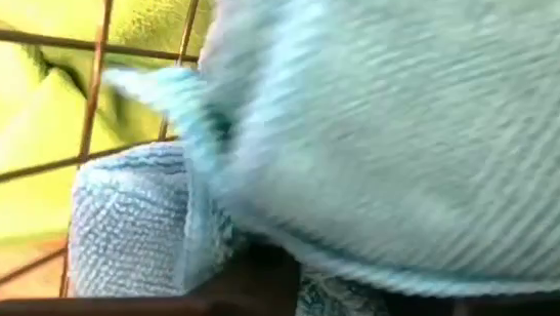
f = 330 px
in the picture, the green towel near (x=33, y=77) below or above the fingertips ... above
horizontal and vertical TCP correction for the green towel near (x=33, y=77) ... left: 14 centimeters and up: 4 centimeters
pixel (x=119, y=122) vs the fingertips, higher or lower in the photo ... higher
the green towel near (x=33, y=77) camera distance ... 16 centimeters
